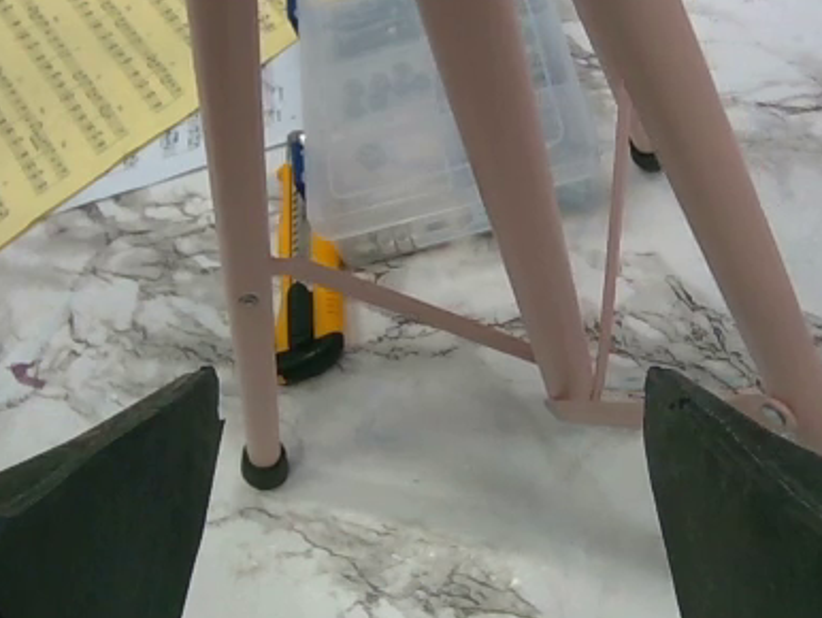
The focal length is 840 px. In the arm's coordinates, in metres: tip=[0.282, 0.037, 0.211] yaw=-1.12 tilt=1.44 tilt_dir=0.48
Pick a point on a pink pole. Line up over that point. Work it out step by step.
Pink pole: pixel (480, 20)
Where the gripper would land: (557, 613)
Gap right in the image ≈ 0.017 m, ignoring height (the point only appears left of the landing spot because of the viewpoint)
Gap up in the image ≈ 0.055 m
Image right, in the arm's axes = (cos(yaw), sin(yaw)) = (cos(-1.12), sin(-1.12)) = (0.436, -0.900)
Image up, in the arm's axes = (-sin(yaw), cos(yaw)) = (0.900, 0.436)
Move = gap right × image right + gap up × image up = 0.017 × (0.436, -0.900) + 0.055 × (0.900, 0.436) = (0.057, 0.009) m
Goal = tip + move = (0.282, 0.037) + (0.057, 0.009) = (0.339, 0.046) m
Length of the move = √(0.057² + 0.009²) = 0.058 m
Lined up before the move (within 0.02 m)? 0.058 ≥ 0.02, so no
